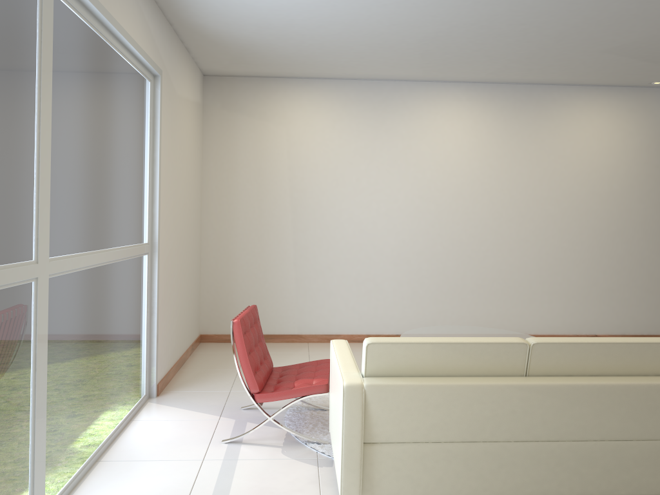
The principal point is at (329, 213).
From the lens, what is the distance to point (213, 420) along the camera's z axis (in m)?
4.18

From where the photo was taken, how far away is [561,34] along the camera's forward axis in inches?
205

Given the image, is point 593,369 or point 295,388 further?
point 295,388

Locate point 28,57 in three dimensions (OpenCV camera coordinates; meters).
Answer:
(-1.35, -0.70, 2.54)

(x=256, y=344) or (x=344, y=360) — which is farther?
(x=256, y=344)

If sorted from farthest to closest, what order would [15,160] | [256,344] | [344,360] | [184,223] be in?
[184,223]
[256,344]
[344,360]
[15,160]

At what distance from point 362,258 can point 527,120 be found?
2.66 meters

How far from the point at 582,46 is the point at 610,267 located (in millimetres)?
2942

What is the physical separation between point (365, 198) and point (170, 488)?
4360 millimetres

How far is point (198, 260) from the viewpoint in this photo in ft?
21.8

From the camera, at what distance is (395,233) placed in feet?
22.8

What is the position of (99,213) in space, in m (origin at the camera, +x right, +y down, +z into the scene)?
(-1.41, 0.00, 3.49)

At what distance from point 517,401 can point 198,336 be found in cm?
472

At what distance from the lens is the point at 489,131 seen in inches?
276

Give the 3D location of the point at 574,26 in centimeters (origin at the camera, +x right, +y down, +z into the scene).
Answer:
(214, -164, 499)

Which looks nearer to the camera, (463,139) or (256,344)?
(256,344)

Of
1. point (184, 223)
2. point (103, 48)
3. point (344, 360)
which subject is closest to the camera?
point (344, 360)

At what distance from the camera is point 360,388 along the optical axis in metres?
2.59

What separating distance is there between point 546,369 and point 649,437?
0.59 m

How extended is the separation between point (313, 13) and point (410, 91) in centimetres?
248

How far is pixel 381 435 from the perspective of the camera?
104 inches

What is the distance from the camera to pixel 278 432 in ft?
13.0

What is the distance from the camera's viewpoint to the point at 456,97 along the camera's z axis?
23.0 feet
